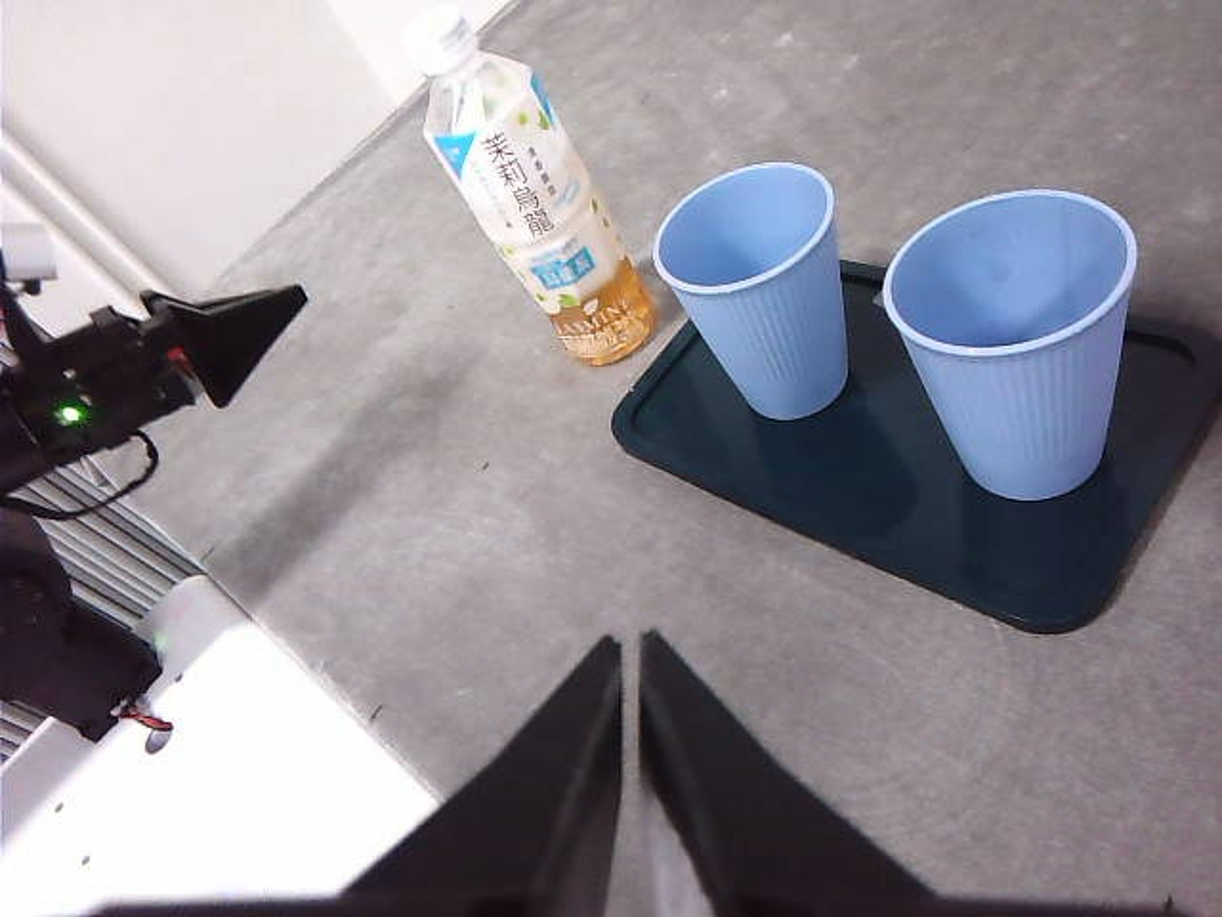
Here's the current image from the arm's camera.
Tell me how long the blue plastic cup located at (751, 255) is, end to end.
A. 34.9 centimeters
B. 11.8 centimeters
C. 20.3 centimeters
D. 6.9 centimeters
B. 11.8 centimeters
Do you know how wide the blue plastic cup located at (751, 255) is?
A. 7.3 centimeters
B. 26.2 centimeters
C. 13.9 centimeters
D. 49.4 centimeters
A. 7.3 centimeters
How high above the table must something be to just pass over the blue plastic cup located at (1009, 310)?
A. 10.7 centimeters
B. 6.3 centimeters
A. 10.7 centimeters
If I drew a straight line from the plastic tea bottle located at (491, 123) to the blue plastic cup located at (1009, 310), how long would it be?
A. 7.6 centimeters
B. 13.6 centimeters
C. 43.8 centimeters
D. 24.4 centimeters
D. 24.4 centimeters
